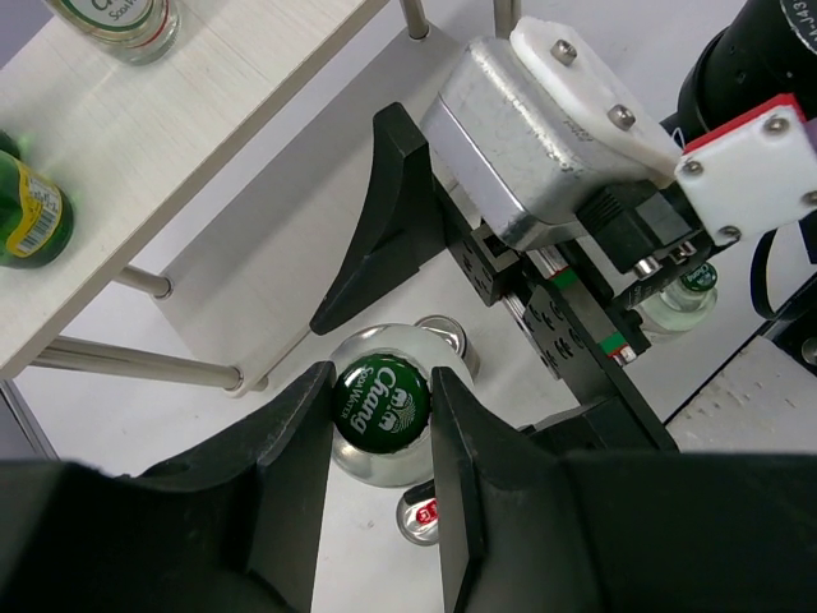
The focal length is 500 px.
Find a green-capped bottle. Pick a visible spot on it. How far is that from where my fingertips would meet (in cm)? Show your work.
Where the fingertips would meet: pixel (384, 370), depth ≈ 14.9 cm
Green-capped bottle: pixel (35, 210), depth ≈ 29.1 cm
Ahead = object depth - fingertip depth = 29.1 - 14.9 = 14.2 cm
Right of the fingertips ≈ -21.2 cm
Down from the fingertips ≈ -7.8 cm
Straight-line distance = sqrt(ahead^2 + right^2 + down^2) = sqrt(14.2^2 + (-21.2)^2 + (-7.8)^2) = 26.7 cm
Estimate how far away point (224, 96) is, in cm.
31.6
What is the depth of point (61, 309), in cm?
31.6
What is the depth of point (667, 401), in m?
0.532
